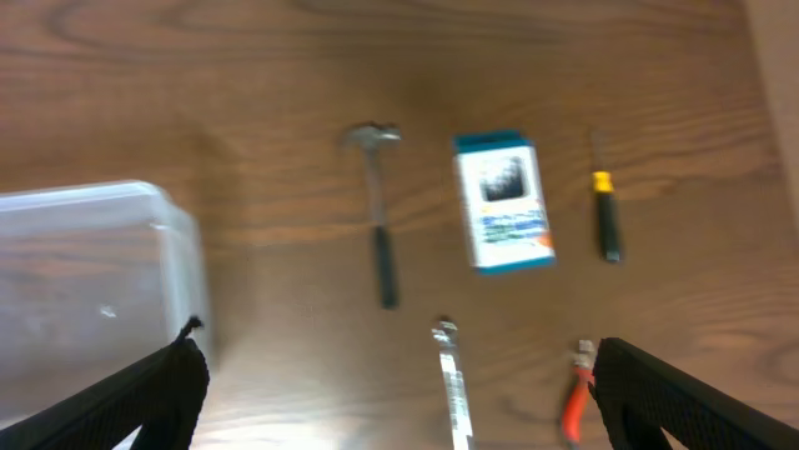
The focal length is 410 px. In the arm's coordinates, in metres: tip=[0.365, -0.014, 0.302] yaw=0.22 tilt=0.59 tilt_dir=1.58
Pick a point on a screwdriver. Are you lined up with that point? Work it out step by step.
Screwdriver: pixel (603, 186)
Going straight down, the gripper lands at: (353, 305)
Error right in the picture ~ 0.267 m
Error up in the picture ~ 0.127 m
Picture right, in the arm's axes = (cos(yaw), sin(yaw)) = (cos(0.22), sin(0.22)) = (0.976, 0.218)
Picture up, in the arm's axes = (-sin(yaw), cos(yaw)) = (-0.218, 0.976)
Move = error right * picture right + error up * picture up = 0.267 * (0.976, 0.218) + 0.127 * (-0.218, 0.976) = (0.233, 0.182) m
Goal = tip + move = (0.365, -0.014) + (0.233, 0.182) = (0.598, 0.168) m
Distance to move = sqrt(0.233**2 + 0.182**2) = 0.296 m
Lined up (within 0.02 m)? 0.296 >= 0.02, so no
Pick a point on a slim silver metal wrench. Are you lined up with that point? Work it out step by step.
Slim silver metal wrench: pixel (445, 331)
Going straight down, the gripper lands at: (353, 305)
Error right in the picture ~ 0.093 m
Error up in the picture ~ -0.026 m
Picture right, in the arm's axes = (cos(yaw), sin(yaw)) = (cos(0.22), sin(0.22)) = (0.976, 0.218)
Picture up, in the arm's axes = (-sin(yaw), cos(yaw)) = (-0.218, 0.976)
Move = error right * picture right + error up * picture up = 0.093 * (0.976, 0.218) + (-0.026) * (-0.218, 0.976) = (0.096, -0.005) m
Goal = tip + move = (0.365, -0.014) + (0.096, -0.005) = (0.461, -0.019) m
Distance to move = sqrt(0.096**2 + (-0.005)**2) = 0.096 m
Lined up (within 0.02 m)? 0.096 >= 0.02, so no
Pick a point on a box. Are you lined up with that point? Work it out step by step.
Box: pixel (495, 160)
Going straight down, the gripper lands at: (353, 305)
Error right in the picture ~ 0.139 m
Error up in the picture ~ 0.146 m
Picture right, in the arm's axes = (cos(yaw), sin(yaw)) = (cos(0.22), sin(0.22)) = (0.976, 0.218)
Picture up, in the arm's axes = (-sin(yaw), cos(yaw)) = (-0.218, 0.976)
Move = error right * picture right + error up * picture up = 0.139 * (0.976, 0.218) + 0.146 * (-0.218, 0.976) = (0.104, 0.173) m
Goal = tip + move = (0.365, -0.014) + (0.104, 0.173) = (0.469, 0.159) m
Distance to move = sqrt(0.104**2 + 0.173**2) = 0.202 m
Lined up (within 0.02 m)? 0.202 >= 0.02, so no
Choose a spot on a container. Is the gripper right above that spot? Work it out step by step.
Container: pixel (104, 279)
Going straight down, the gripper lands at: (353, 305)
Error right in the picture ~ -0.231 m
Error up in the picture ~ 0.023 m
Picture right, in the arm's axes = (cos(yaw), sin(yaw)) = (cos(0.22), sin(0.22)) = (0.976, 0.218)
Picture up, in the arm's axes = (-sin(yaw), cos(yaw)) = (-0.218, 0.976)
Move = error right * picture right + error up * picture up = -0.231 * (0.976, 0.218) + 0.023 * (-0.218, 0.976) = (-0.230, -0.028) m
Goal = tip + move = (0.365, -0.014) + (-0.230, -0.028) = (0.135, -0.042) m
Distance to move = sqrt((-0.230)**2 + (-0.028)**2) = 0.232 m
Lined up (within 0.02 m)? 0.232 >= 0.02, so no
